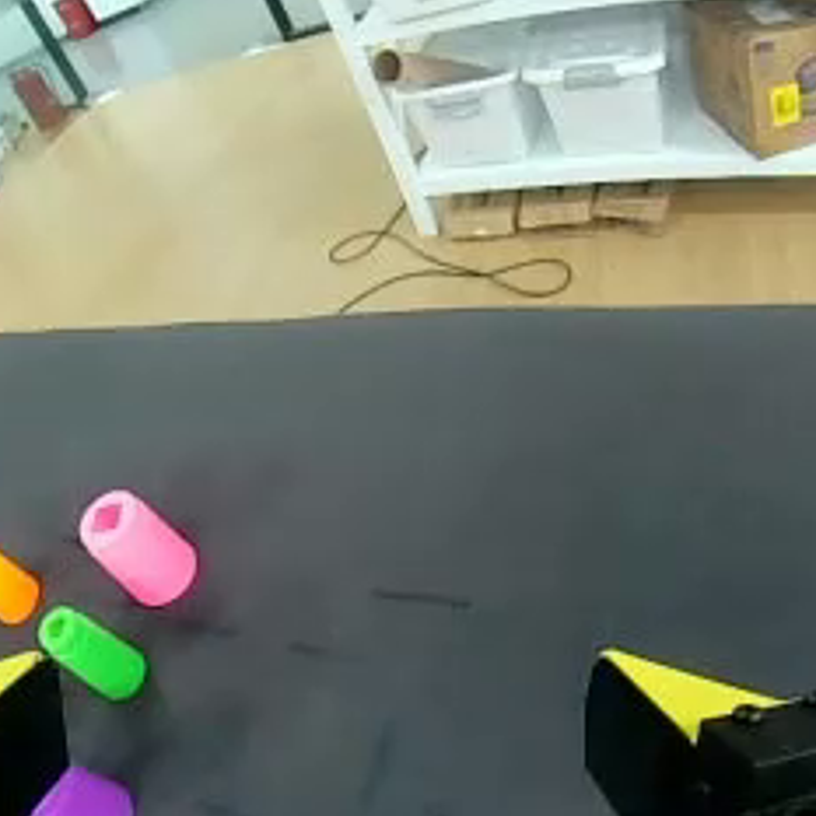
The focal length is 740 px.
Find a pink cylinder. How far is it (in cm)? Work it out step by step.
Location: (141, 548)
Endpoints: (89, 504), (188, 593)
Size in the image = sqrt((188 - 89)^2 + (593 - 504)^2) = 133 px
True size ≈ 6.8 cm
Depth = focal length * true size / size in the image = 740 * 6.8 / 133 = 37.8 cm
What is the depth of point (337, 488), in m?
0.377
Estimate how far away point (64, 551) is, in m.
0.426
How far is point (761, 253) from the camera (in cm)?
130.0
